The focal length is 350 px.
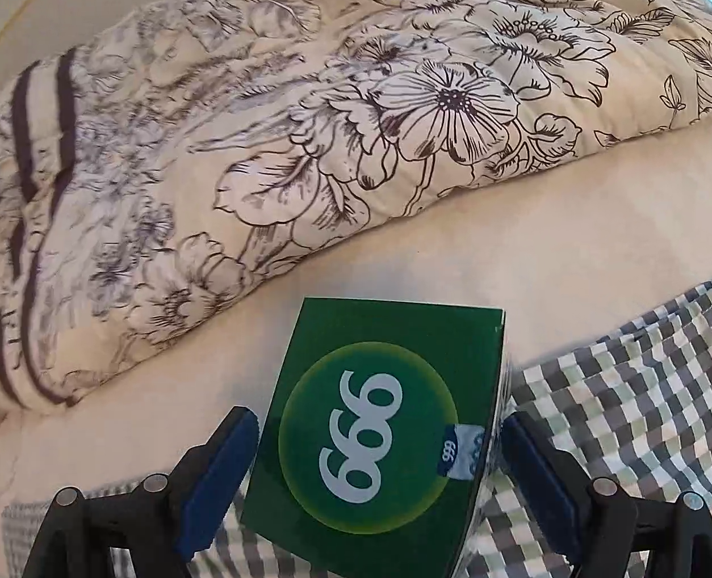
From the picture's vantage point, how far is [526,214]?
203 millimetres

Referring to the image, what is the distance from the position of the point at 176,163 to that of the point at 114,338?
0.468 ft

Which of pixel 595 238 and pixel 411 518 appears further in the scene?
pixel 595 238

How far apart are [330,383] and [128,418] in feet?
0.77

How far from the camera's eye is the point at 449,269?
0.20m

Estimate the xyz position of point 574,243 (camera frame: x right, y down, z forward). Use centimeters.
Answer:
(13.1, -3.0, 18.1)

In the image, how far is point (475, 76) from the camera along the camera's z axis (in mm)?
186

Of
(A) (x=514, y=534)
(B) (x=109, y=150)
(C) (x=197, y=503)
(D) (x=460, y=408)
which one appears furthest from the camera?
(B) (x=109, y=150)

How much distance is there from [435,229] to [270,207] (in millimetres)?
104

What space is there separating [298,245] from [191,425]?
0.14 metres

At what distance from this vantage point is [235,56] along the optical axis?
1.082 ft

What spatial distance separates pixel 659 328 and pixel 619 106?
0.15 meters

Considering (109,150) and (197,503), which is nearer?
(197,503)

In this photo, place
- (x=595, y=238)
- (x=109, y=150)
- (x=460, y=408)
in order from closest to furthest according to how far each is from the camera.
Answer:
(x=460, y=408)
(x=595, y=238)
(x=109, y=150)

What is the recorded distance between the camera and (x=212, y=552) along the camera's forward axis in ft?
0.50

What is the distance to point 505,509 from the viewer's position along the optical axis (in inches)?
4.95

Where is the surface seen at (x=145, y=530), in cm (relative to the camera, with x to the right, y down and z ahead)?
(-4.6, 4.9, 5.1)

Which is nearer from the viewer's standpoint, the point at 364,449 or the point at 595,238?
the point at 364,449

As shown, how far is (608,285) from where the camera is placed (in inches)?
6.28

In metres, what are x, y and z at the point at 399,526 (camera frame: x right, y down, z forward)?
(0.011, 0.064, 0.079)

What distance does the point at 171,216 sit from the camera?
213mm

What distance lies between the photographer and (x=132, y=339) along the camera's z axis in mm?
227

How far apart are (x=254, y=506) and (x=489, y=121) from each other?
222 mm
